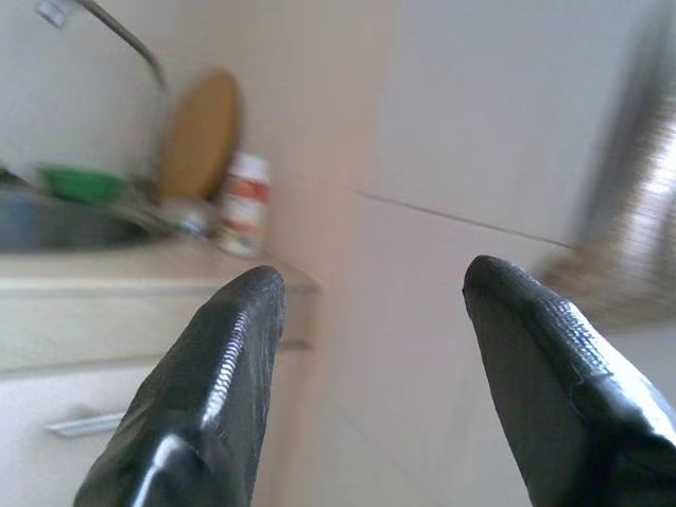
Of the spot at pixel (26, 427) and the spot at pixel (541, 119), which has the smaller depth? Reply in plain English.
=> That's the spot at pixel (541, 119).
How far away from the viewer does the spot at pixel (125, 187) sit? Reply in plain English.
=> That's 84.2 cm.
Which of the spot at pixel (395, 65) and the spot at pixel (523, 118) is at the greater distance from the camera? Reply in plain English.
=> I think the spot at pixel (395, 65).
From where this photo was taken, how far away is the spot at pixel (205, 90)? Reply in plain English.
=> Depth: 84.3 cm.
